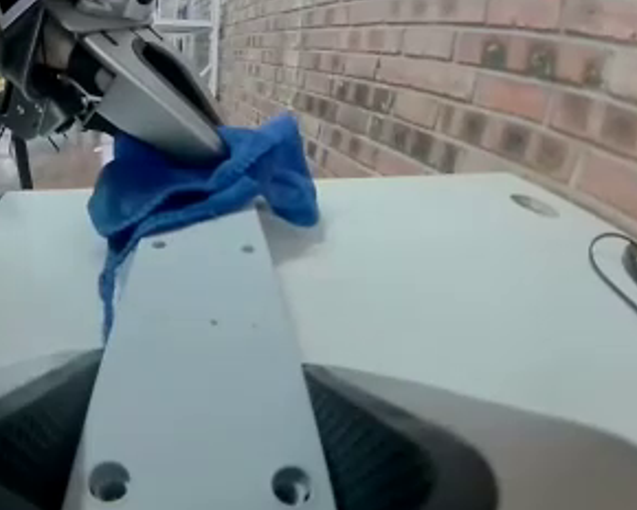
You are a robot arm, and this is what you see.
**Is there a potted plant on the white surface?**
No, there is not.

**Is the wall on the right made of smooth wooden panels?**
No, the wall on the right is made of bricks.

**Identify the one closer to the camera: the table @ column 471, row 258 or the cloth @ column 214, row 185. Use a full sentence.**
The nearer to the camera, of the table @ column 471, row 258 and the cloth @ column 214, row 185, is the cloth.

**Find the difference in distance from the camera, pixel column 308, row 194 versus pixel column 135, row 207. Give it in millimetres. Use a full sentence.**
The range offset of pixel column 308, row 194 beyond pixel column 135, row 207 is 63 mm.

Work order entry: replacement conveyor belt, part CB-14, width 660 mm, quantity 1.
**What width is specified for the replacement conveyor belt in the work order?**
The specified width is 660 mm.

**Distance of pixel column 49, row 335 from the lens in millimetres? Use a full sentence.**
As far as I can tell, pixel column 49, row 335 is 106 mm from the camera.

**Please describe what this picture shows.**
A blue cloth is gripped above a white tabletop, with robotic equipment at the upper left, a brick wall in the background and a dark cable at the right edge.

